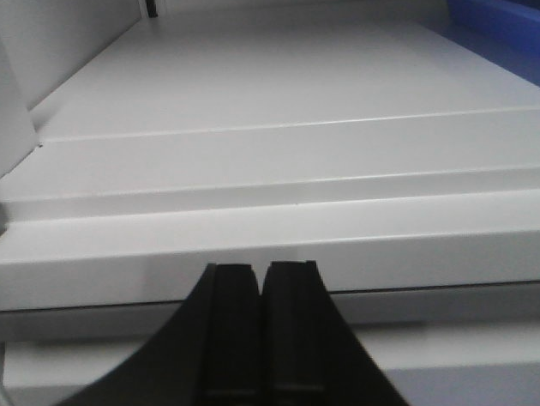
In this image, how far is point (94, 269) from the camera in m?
0.158

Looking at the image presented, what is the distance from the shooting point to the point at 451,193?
17.2 cm

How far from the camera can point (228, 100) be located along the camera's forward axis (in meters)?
0.254

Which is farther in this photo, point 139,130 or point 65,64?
point 65,64

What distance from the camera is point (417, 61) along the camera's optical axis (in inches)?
11.62

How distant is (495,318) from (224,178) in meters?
0.132

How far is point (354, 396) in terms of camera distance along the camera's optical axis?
0.228 ft

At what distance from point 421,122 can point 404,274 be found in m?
0.087

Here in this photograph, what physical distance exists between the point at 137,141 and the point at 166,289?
86 mm

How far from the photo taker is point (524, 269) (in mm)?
161

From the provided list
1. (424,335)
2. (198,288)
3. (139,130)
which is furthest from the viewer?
(139,130)

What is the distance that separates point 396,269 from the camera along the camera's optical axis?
6.33 inches

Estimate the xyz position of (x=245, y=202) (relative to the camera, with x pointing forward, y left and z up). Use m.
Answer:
(0.174, 0.010, 0.000)

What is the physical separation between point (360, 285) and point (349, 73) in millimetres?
168

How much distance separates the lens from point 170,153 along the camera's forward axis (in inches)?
7.87

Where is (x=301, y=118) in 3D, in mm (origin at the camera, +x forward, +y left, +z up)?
(226, -17, 46)

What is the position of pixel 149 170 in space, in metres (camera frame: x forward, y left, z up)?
(0.187, 0.054, 0.015)

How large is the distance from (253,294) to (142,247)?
6.9 cm

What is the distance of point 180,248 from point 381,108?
137 mm

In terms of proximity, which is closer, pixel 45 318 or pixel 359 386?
pixel 359 386

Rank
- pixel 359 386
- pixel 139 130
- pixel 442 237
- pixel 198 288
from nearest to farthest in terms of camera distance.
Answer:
pixel 359 386 < pixel 198 288 < pixel 442 237 < pixel 139 130

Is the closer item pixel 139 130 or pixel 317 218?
pixel 317 218

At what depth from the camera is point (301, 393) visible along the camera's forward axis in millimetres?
70
